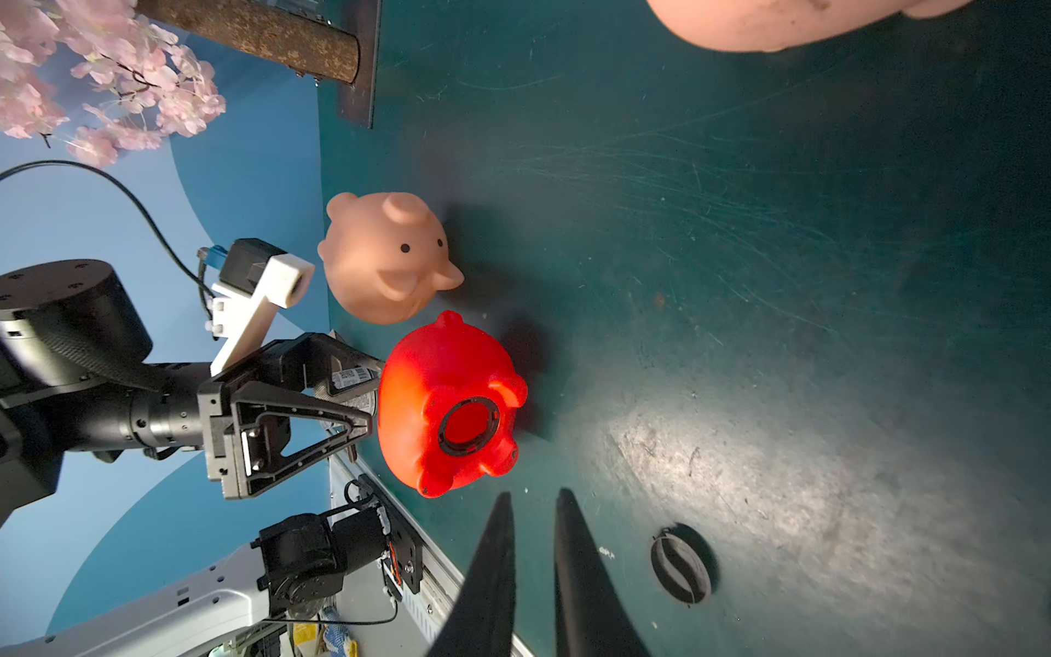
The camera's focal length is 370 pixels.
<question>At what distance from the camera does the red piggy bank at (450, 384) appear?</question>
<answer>23.7 centimetres.</answer>
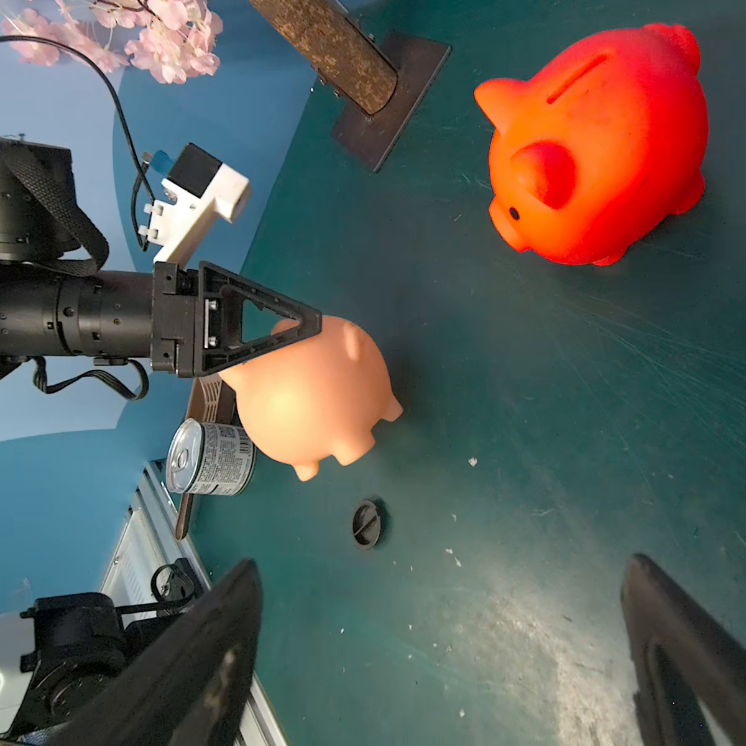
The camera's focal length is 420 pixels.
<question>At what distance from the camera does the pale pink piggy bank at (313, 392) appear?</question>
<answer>28.4 centimetres.</answer>
